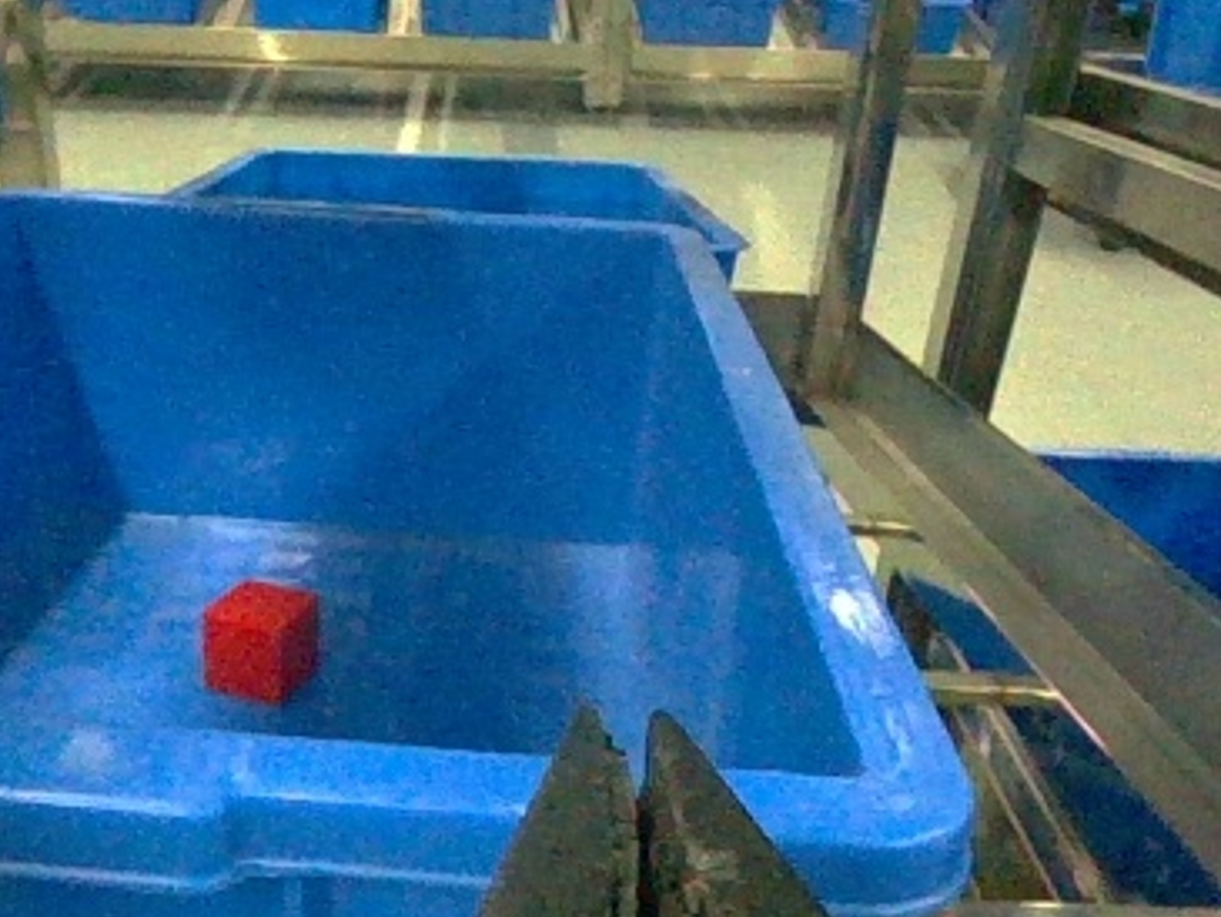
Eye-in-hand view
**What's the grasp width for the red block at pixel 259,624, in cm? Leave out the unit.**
4.7

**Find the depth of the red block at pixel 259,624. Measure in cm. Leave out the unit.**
53.3

